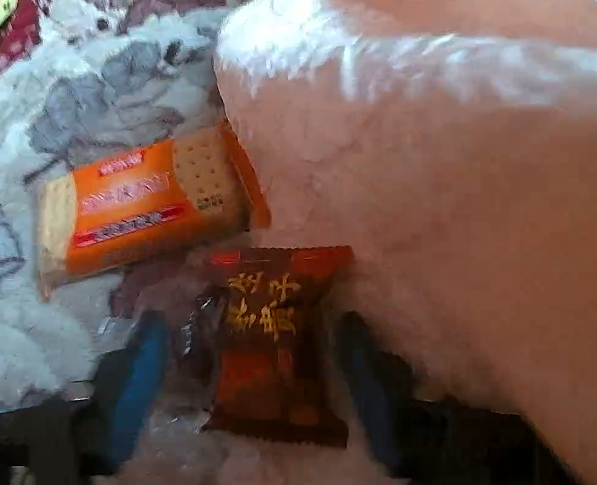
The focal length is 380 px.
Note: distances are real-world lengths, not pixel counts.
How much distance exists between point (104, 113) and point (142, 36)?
86 mm

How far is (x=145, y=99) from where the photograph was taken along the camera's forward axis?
22.6 centimetres

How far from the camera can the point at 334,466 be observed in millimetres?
107

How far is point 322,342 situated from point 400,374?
3.8 centimetres

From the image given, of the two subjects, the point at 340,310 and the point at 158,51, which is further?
the point at 158,51

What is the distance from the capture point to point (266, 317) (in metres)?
0.11

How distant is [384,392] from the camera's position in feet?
0.26

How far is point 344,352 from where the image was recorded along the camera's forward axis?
10.1 centimetres

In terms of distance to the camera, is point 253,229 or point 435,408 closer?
point 435,408

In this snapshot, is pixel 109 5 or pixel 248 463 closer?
pixel 248 463

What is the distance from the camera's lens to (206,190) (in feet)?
0.55

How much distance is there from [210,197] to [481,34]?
0.425 feet

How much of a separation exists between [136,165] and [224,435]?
133mm

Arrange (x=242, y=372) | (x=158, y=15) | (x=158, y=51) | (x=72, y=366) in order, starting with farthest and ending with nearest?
1. (x=158, y=15)
2. (x=158, y=51)
3. (x=72, y=366)
4. (x=242, y=372)

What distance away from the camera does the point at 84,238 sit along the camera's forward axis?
0.15 meters

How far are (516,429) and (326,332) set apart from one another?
0.07 metres

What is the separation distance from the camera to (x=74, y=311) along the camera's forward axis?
0.524 ft

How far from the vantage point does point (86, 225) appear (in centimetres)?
15.8

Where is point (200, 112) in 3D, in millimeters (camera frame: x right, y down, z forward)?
(-59, -80, 218)

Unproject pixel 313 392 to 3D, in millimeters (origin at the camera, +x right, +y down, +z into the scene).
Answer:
(6, 47, 112)

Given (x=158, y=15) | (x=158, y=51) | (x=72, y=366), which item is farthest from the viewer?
(x=158, y=15)

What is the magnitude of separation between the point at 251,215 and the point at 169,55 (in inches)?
6.28

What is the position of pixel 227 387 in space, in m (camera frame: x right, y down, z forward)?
(-0.022, 0.048, 0.116)
